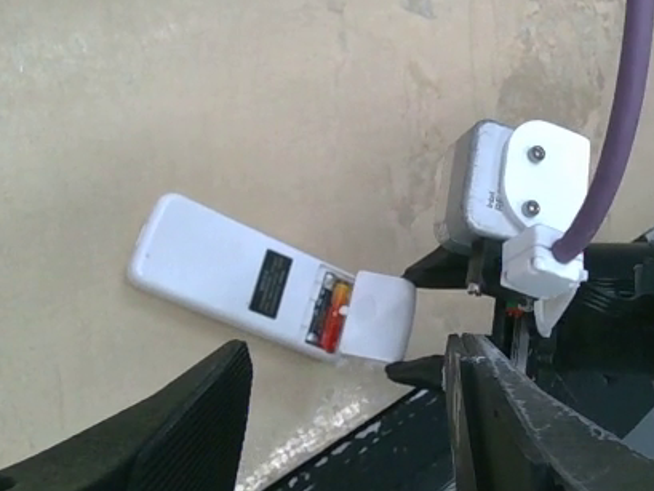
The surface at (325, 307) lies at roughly 0.408 meters from the camera.
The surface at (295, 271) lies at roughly 0.399 meters from the camera.
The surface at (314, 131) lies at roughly 0.445 meters from the camera.
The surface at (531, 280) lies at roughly 0.196 meters from the camera.
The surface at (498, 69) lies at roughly 0.541 meters from the camera.
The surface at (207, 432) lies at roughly 0.109 meters from the camera.
